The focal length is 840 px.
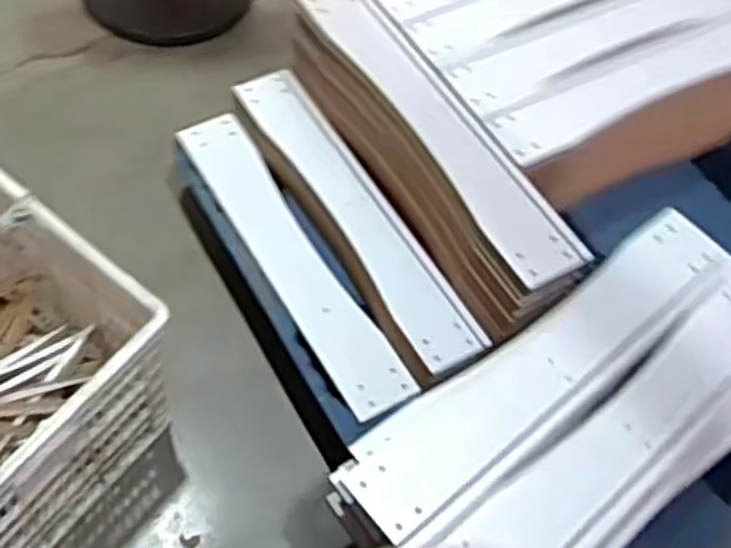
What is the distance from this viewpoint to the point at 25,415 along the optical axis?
123.3cm

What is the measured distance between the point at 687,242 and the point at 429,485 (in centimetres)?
56.9

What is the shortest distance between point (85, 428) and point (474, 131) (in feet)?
2.47

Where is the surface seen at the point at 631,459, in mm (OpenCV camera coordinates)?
(349, 247, 1200)

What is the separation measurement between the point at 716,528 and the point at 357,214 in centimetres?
77.1

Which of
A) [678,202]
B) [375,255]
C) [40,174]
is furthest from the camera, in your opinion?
[678,202]

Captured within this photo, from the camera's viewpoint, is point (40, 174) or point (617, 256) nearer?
point (617, 256)

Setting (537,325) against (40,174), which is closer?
(537,325)

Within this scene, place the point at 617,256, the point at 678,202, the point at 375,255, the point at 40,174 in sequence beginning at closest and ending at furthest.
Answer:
the point at 617,256 → the point at 375,255 → the point at 40,174 → the point at 678,202

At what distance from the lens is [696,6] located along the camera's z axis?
1.53 meters

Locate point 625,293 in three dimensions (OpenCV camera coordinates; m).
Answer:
(0.366, 0.026, 1.269)

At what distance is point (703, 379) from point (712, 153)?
70.1cm

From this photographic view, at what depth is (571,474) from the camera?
115.2 centimetres

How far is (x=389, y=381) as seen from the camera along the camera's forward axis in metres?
1.42

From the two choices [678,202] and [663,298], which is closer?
[663,298]

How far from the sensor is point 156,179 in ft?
5.47

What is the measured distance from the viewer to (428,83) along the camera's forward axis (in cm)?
140.1

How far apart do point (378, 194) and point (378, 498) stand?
0.61 metres

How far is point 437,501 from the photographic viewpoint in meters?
1.08

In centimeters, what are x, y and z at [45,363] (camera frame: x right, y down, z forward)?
(-50.5, 14.1, 128.0)

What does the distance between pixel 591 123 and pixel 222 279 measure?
721 mm

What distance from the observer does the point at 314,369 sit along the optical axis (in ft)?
4.66

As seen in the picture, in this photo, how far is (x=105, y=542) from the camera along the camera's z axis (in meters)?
1.35
